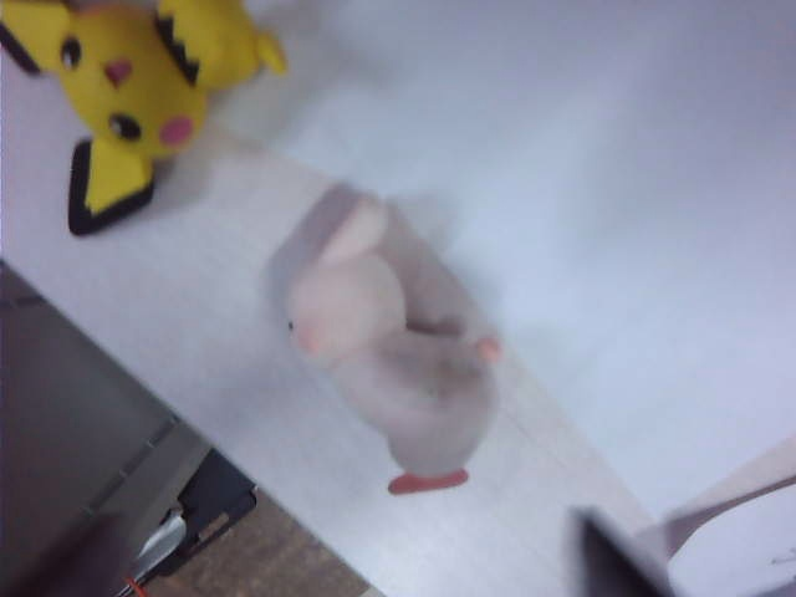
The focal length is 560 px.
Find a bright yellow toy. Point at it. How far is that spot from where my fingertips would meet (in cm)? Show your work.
Where the fingertips would meet: at (352, 516), depth: about 9.6 cm
Bright yellow toy: at (137, 69), depth: about 12.1 cm
Ahead = object depth - fingertip depth = 12.1 - 9.6 = 2.5 cm
Right of the fingertips: about -4.8 cm
Down from the fingertips: about -8.6 cm
Straight-line distance = sqrt(ahead^2 + right^2 + down^2) = sqrt(2.5^2 + (-4.8)^2 + (-8.6)^2) = 10.2 cm
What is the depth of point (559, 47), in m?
0.14
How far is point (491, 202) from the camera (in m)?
0.15
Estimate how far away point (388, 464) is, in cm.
16.5
